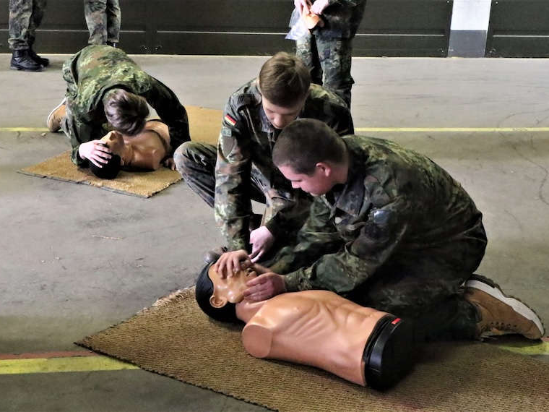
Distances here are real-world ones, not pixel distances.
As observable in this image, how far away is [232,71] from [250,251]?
15.3ft

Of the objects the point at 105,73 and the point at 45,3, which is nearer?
the point at 105,73

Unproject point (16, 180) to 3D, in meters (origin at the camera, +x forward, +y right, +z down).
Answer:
(4.22, -1.50, -0.15)

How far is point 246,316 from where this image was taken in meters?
2.63

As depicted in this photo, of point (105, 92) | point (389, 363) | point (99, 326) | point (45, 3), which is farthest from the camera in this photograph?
point (45, 3)

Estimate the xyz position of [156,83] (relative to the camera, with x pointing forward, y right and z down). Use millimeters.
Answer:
(4270, -693, -719)

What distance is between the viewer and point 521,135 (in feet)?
17.7

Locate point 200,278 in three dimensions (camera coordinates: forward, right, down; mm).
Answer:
(2705, -275, 270)

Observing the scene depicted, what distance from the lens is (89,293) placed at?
296cm

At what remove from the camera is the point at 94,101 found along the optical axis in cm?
418

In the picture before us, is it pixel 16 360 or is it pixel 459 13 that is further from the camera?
pixel 459 13

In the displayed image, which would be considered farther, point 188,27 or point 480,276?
point 188,27

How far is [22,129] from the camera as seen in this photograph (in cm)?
517

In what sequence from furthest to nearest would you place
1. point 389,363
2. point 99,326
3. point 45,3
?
1. point 45,3
2. point 99,326
3. point 389,363

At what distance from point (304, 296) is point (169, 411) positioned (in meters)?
0.58

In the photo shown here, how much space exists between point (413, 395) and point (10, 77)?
18.1 ft

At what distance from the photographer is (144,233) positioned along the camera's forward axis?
356 cm

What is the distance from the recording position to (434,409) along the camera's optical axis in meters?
2.24

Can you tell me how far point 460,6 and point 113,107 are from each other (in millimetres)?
5453

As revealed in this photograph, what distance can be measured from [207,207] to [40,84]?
10.8ft

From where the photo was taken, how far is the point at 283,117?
2642 millimetres

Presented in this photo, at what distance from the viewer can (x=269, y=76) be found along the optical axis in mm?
2574

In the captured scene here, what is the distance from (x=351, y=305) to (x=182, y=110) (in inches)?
91.3
